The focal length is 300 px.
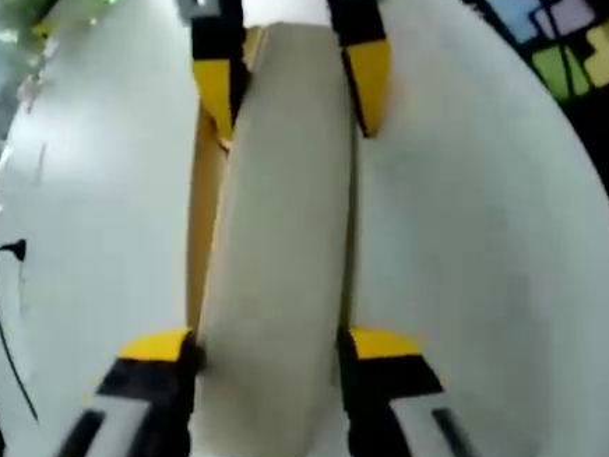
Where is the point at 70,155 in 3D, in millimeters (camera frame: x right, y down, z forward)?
(-294, -87, 275)

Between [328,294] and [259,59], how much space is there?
0.125m

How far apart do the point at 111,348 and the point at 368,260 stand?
20.1cm

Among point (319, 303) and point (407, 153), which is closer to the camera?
point (319, 303)

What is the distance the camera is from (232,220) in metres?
0.117

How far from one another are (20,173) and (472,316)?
2.404 feet

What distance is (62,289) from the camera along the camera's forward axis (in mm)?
222

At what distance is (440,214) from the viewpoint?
12.6 cm

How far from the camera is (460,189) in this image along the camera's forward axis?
0.407ft

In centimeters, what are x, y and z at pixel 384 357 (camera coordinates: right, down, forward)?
(2.7, 4.3, 8.9)

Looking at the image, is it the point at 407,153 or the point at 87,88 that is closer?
the point at 407,153

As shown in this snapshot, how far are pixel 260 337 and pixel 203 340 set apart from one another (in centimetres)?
2.3

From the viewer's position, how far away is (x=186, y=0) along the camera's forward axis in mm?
100

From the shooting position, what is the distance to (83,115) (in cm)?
29.1

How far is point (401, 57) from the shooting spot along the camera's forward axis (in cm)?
14.8

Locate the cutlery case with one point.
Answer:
(194, 207)

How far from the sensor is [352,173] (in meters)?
0.145
